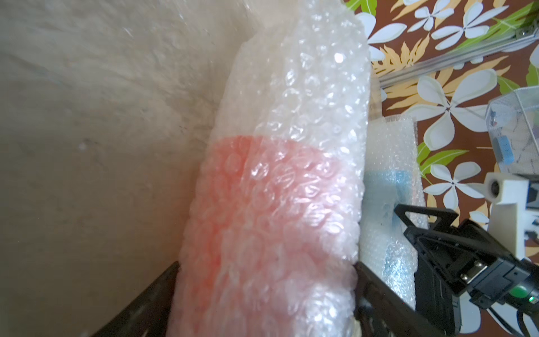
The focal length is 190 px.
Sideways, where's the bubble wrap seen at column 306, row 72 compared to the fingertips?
The horizontal offset in the image from the tool tip to the bubble wrap seen at column 306, row 72 is 0.017 meters to the right.
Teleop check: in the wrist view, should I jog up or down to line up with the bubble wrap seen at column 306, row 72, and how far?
The gripper's vertical error to the bubble wrap seen at column 306, row 72, expressed in its own frame, is 0.085 meters up.
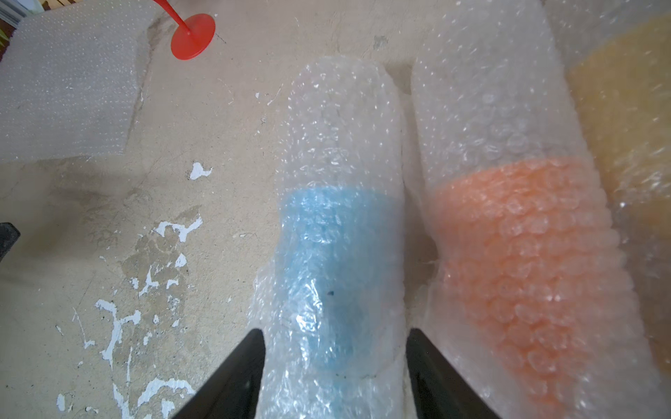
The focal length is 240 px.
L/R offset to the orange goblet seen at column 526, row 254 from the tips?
To be in line with the orange goblet seen at column 526, row 254, the fingertips should slide 0.088 meters to the right.
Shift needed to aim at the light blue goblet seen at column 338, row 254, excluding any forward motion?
The lateral and vertical move bringing the gripper in line with the light blue goblet seen at column 338, row 254 is 0.001 meters to the right and 0.009 meters up.
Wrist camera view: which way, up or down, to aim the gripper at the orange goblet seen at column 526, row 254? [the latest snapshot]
To point straight at the orange goblet seen at column 526, row 254, the robot's hand shifts in its camera picture up.
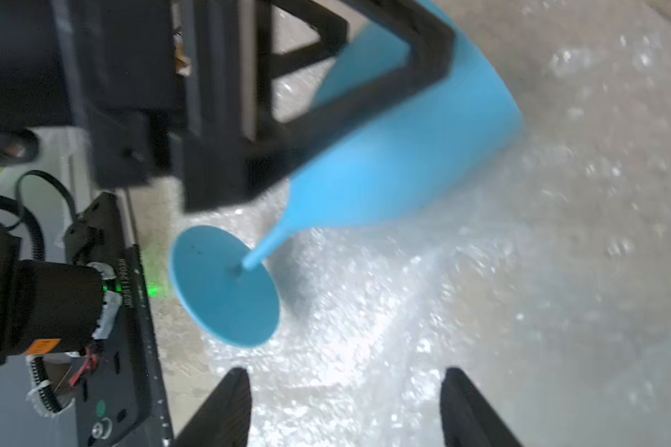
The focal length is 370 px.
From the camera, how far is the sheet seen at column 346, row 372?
The range from the camera to the sheet seen at column 346, row 372 is 0.206 meters.
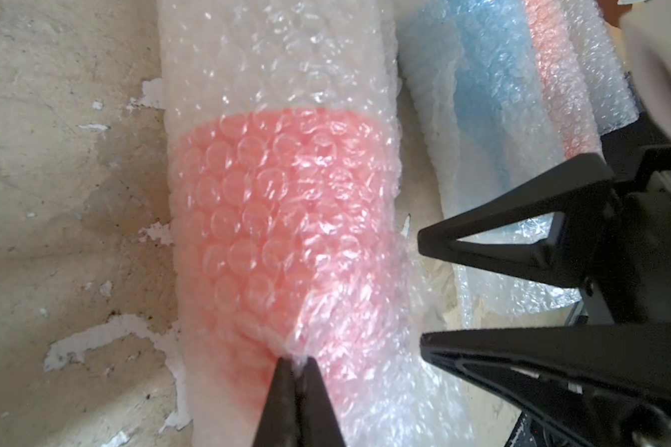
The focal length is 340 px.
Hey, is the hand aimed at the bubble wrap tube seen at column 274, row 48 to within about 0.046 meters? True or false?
false
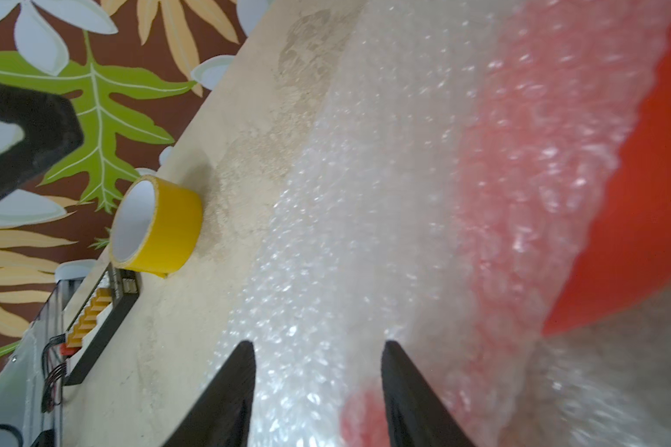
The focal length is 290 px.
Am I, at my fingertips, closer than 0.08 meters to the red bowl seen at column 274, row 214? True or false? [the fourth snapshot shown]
true
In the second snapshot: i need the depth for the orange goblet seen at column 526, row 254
The orange goblet seen at column 526, row 254 lies at roughly 0.109 meters from the camera.
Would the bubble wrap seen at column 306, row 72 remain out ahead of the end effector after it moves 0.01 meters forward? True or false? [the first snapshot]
true
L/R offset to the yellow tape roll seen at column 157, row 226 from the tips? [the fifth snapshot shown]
Compared with the fingertips, the yellow tape roll seen at column 157, row 226 sits off to the side by 0.149 meters to the left.
